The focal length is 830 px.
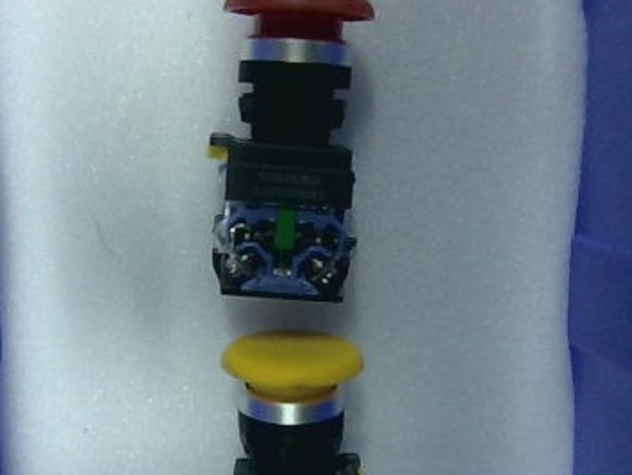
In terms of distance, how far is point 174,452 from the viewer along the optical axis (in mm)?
244

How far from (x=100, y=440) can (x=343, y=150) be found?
113 mm

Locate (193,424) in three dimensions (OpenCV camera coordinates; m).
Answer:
(-0.037, 0.056, 0.244)

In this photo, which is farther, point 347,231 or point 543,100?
point 543,100

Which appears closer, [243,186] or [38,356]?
[243,186]

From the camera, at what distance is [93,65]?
0.757ft

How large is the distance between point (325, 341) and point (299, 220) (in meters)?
0.04

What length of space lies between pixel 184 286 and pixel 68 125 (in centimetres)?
5.6

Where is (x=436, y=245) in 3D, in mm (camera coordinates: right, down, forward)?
(35, 2, 244)

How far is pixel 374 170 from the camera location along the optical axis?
0.24 metres

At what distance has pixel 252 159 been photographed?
0.680 feet

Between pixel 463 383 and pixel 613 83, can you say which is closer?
pixel 613 83

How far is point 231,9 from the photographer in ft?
0.68

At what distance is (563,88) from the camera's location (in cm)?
24.1

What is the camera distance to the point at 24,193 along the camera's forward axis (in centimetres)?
23.2

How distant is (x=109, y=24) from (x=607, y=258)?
14.9 cm

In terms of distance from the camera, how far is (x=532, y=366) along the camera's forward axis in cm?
24.9

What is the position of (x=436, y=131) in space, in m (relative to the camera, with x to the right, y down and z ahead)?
(0.034, -0.030, 0.241)

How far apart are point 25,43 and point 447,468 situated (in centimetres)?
17.4

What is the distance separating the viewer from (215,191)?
23.7 cm
